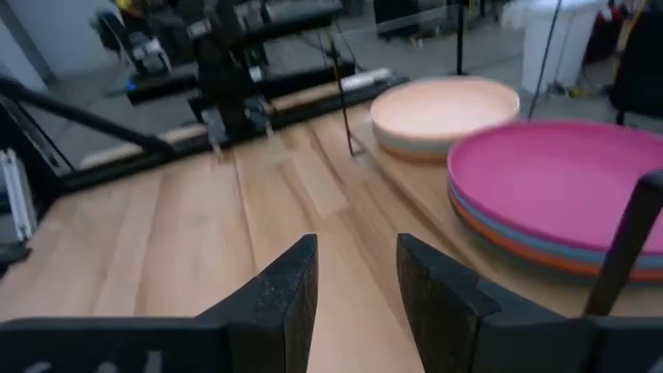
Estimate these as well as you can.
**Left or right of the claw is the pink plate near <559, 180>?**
right

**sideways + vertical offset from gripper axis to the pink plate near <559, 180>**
right by 21.3 centimetres and down by 5.1 centimetres

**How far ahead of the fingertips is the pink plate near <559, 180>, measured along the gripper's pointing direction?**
~21.1 centimetres

